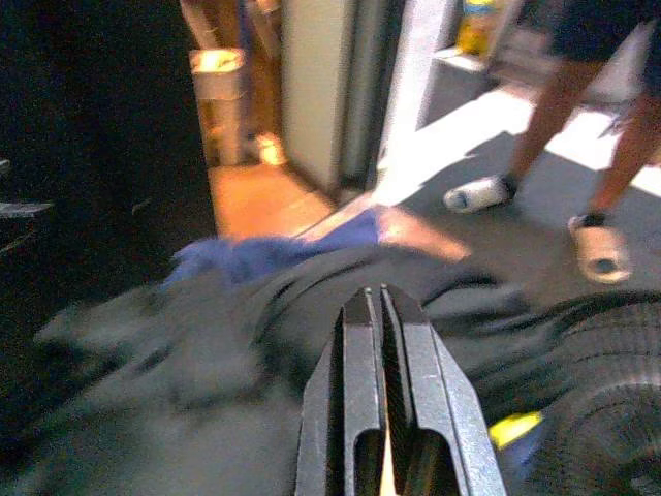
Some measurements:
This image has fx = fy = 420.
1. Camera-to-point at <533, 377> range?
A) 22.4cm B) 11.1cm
A
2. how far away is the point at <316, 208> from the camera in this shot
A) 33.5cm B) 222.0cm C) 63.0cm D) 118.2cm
D
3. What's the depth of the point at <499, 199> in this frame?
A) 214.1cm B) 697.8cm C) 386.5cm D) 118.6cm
D
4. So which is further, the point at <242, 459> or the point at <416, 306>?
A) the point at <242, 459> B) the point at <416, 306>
A
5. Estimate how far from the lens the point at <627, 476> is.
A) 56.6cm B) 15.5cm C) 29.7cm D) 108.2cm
C
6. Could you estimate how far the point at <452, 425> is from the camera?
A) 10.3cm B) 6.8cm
B
